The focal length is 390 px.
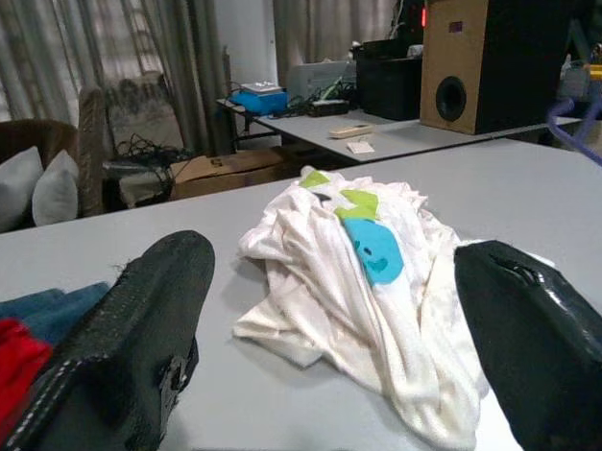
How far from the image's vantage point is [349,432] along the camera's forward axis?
0.261 metres

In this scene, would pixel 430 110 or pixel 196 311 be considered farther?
pixel 430 110

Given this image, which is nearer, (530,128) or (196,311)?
(196,311)

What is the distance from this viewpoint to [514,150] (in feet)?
2.823

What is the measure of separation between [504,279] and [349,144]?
89.6cm

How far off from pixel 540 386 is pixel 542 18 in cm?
111.5

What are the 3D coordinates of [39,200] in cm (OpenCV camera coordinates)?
(-84.4, -8.2, 124.4)

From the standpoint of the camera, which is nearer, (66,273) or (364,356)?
(364,356)

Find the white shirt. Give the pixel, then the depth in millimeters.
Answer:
(308,244), 371 millimeters

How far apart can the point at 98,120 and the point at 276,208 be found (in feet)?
3.485

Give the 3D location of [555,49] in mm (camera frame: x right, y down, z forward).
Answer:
(635, -440, 956)

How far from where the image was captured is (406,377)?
277 mm

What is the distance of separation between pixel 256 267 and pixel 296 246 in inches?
4.24

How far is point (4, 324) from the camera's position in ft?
0.789

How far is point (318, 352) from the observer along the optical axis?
31.8 centimetres

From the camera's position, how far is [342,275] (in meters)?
0.342

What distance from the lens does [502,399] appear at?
0.082 meters

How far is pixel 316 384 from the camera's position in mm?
300
